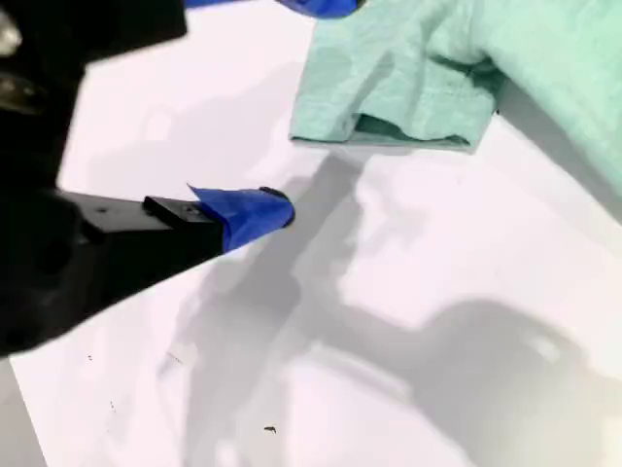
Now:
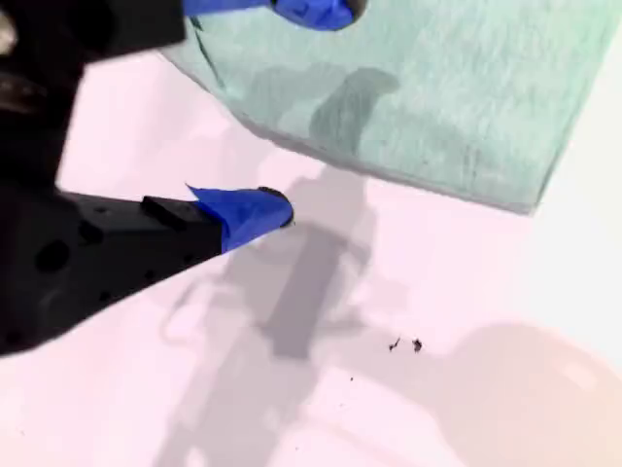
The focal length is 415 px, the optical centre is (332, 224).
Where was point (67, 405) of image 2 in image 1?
out of view
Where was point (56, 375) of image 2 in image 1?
[264, 447]
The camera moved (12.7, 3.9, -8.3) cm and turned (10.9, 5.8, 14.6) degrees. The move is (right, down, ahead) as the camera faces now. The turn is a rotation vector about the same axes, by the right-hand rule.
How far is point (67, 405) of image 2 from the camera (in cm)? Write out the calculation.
In image 1: out of view, so can't triangulate
Depth ≈ 21.0 cm
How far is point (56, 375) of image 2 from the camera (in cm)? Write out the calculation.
In image 1: (264, 447)
Lens distortion: too large to triangulate
Depth ≈ 21.7 cm
